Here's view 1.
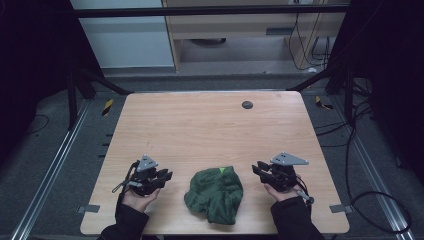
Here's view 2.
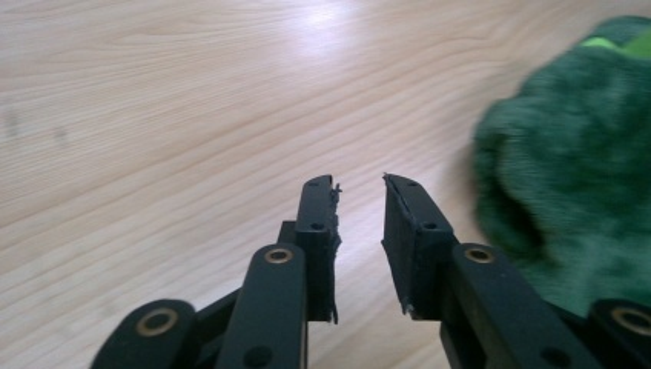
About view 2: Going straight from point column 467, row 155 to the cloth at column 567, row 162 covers 2 inches.
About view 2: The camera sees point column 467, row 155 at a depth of 8 inches.
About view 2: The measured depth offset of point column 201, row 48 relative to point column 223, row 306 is 6 inches.
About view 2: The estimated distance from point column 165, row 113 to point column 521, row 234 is 8 inches.
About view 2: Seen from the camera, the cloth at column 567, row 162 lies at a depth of 6 inches.
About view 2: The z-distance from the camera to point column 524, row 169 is 6 inches.
